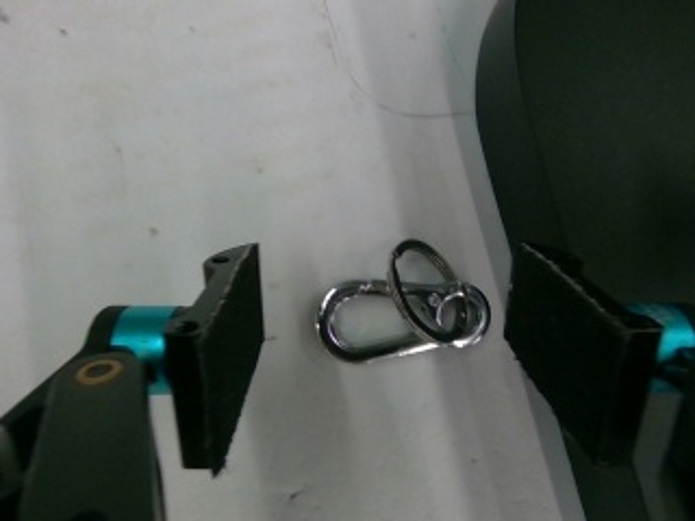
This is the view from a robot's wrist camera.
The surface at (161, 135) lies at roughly 138 mm from the camera.
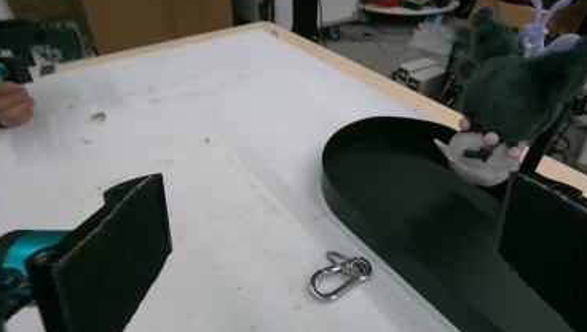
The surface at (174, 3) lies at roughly 1820 mm from the camera.
